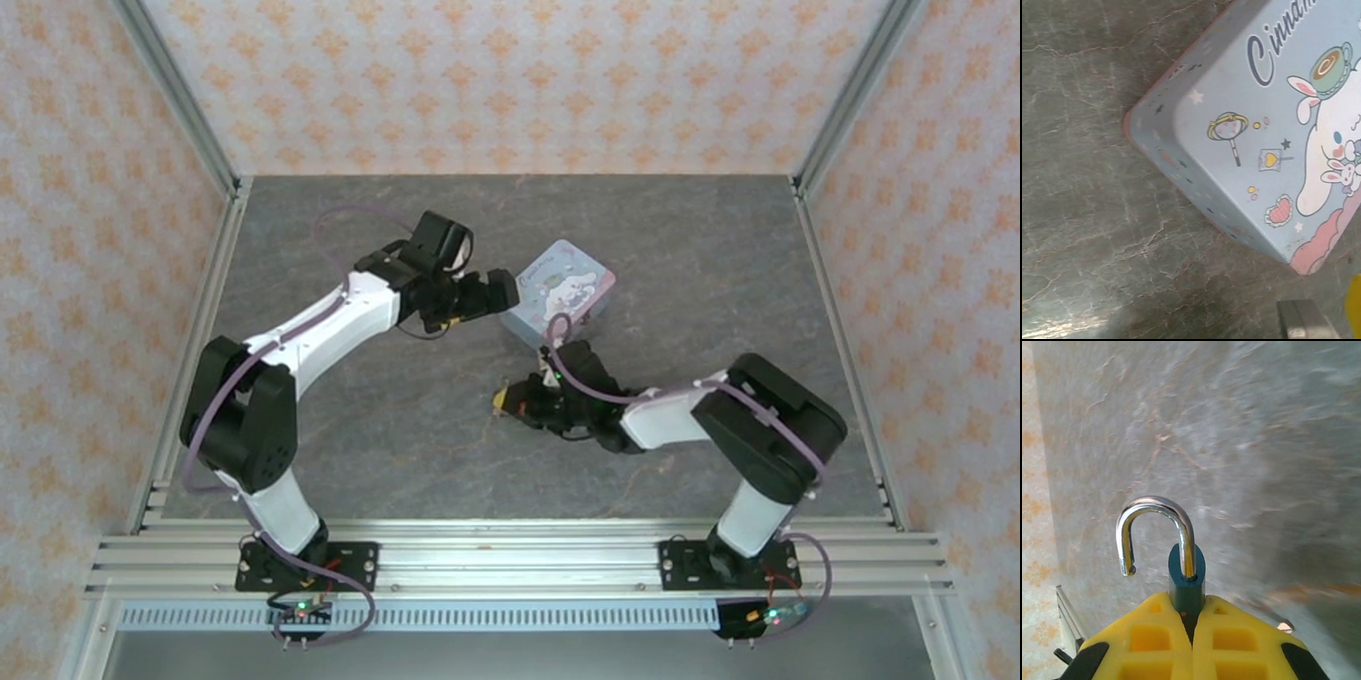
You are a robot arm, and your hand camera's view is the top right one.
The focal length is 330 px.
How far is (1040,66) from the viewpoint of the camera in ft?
0.57

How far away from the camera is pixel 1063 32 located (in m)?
0.18

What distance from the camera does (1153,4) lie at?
0.669 feet

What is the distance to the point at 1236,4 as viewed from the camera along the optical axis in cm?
21.8

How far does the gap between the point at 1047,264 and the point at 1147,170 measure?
0.267 feet

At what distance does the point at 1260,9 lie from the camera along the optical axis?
0.15m

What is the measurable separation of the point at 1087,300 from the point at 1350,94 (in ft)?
0.65

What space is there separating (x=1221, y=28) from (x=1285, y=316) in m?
0.16

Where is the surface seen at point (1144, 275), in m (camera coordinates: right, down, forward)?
(-0.031, 0.070, 0.218)

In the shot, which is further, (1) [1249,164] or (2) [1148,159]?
(2) [1148,159]

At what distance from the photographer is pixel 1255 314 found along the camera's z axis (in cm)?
27.1

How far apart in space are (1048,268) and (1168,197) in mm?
85

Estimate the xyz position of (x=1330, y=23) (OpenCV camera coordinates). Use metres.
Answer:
(0.073, -0.077, 0.174)

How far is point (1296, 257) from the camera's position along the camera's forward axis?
17.9cm

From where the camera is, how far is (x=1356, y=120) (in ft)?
0.63

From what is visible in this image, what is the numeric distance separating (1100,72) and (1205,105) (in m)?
0.08

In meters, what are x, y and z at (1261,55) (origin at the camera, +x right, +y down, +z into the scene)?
(0.032, -0.053, 0.153)

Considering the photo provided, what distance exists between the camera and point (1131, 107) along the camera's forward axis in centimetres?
20.3

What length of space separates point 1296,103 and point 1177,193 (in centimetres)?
9.8

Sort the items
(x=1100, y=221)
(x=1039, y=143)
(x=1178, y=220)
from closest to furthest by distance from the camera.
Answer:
1. (x=1039, y=143)
2. (x=1100, y=221)
3. (x=1178, y=220)

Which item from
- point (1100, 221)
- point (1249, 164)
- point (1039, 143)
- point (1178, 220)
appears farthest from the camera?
point (1178, 220)

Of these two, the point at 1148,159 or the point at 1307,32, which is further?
the point at 1148,159
